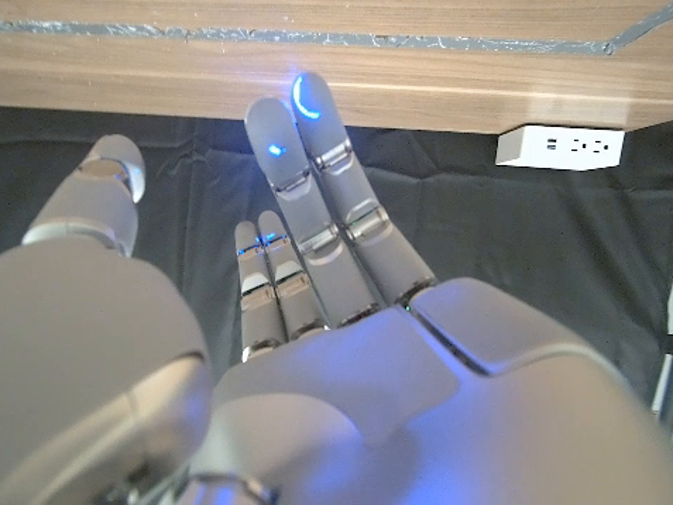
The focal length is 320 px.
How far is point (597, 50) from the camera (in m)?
0.257
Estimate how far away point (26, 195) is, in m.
0.571
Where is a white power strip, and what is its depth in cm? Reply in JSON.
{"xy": [558, 147], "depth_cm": 44.8}
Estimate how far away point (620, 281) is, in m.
0.498
